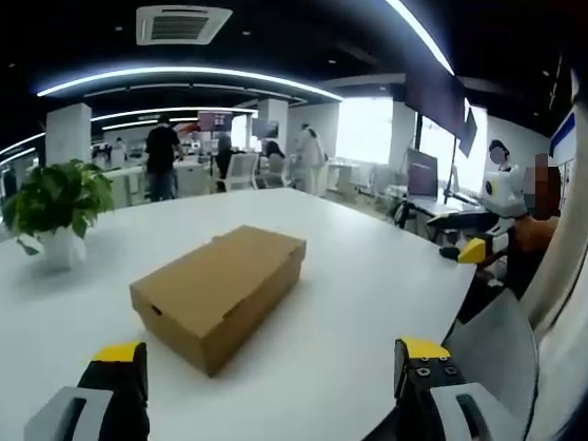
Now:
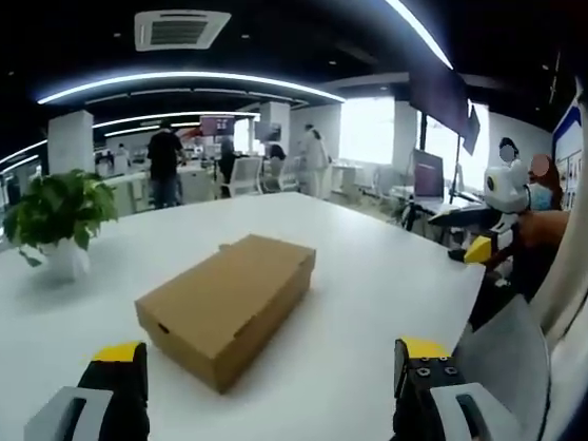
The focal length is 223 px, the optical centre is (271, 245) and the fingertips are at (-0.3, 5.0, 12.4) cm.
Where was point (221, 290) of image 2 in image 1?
[212, 276]
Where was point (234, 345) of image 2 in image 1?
[223, 325]
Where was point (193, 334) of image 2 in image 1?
[184, 316]
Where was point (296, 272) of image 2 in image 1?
[286, 262]
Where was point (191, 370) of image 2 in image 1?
[180, 352]
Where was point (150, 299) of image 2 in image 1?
[144, 283]
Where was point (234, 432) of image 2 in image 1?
[222, 413]
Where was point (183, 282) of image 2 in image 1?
[176, 268]
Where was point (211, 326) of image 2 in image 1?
[202, 309]
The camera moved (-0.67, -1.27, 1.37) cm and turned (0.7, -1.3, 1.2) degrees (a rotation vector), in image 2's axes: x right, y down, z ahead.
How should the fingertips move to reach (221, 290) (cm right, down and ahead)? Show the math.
In image 1: (212, 276)
Lens distortion: too large to triangulate
Estimated depth: about 30.4 cm
Right of the camera: about -7.0 cm
Down from the camera: about 6.4 cm
From the fingertips = (right, down, depth) - fingertips = (-7.0, 6.4, 30.4) - (-0.3, 5.0, 12.4) = (-6.7, 1.4, 18.0) cm
Between the fingers? no
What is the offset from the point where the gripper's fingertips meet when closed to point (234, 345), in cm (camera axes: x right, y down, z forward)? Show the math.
In image 1: (223, 325)
Lens distortion: too large to triangulate
Estimated depth: about 23.0 cm
Right of the camera: about -4.1 cm
Down from the camera: about 11.2 cm
From the fingertips = (right, down, depth) - fingertips = (-4.1, 11.2, 23.0) - (-0.3, 5.0, 12.4) = (-3.8, 6.2, 10.6) cm
Between the fingers? no
